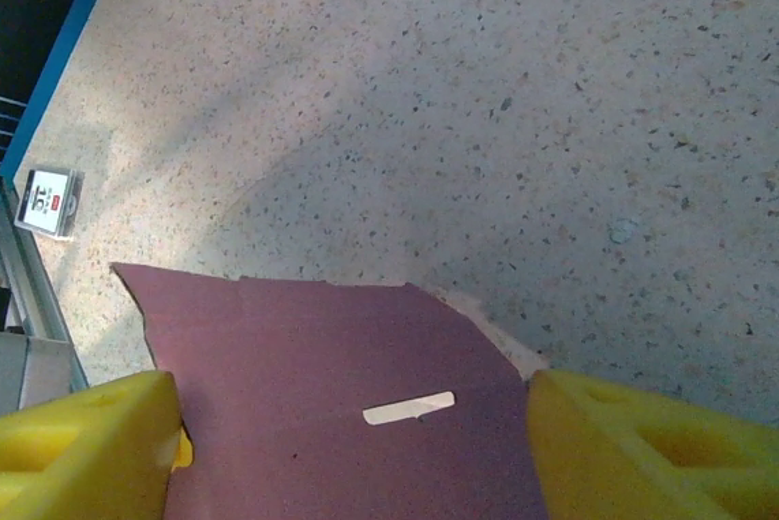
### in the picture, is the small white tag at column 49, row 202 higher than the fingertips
Yes.

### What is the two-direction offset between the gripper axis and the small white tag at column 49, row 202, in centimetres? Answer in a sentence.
Move the gripper 23.9 centimetres to the left and 11.8 centimetres down.

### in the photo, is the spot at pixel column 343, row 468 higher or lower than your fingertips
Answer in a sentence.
In the photo, the spot at pixel column 343, row 468 appears lower than the fingertips.

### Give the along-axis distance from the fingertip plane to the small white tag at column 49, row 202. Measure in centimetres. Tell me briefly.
Close to 31.1 centimetres.

